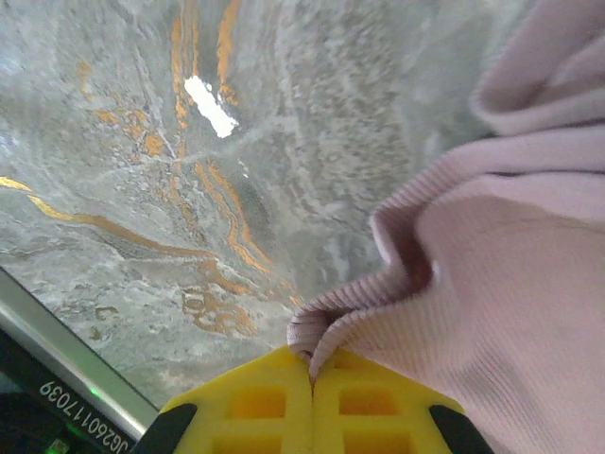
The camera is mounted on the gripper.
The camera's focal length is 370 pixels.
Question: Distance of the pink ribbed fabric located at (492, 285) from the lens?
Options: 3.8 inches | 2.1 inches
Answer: 3.8 inches

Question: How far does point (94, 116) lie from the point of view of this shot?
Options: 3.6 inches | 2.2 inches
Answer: 3.6 inches

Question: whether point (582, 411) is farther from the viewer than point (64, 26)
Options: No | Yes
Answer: Yes

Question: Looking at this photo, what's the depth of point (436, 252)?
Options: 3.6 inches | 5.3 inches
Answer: 3.6 inches

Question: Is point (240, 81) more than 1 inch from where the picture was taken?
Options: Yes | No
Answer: Yes

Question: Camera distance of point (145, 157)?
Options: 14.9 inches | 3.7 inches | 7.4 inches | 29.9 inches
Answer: 3.7 inches

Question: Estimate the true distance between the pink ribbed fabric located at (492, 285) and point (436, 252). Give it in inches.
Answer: 0.8 inches

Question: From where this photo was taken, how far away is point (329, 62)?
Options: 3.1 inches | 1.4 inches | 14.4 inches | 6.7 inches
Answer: 3.1 inches

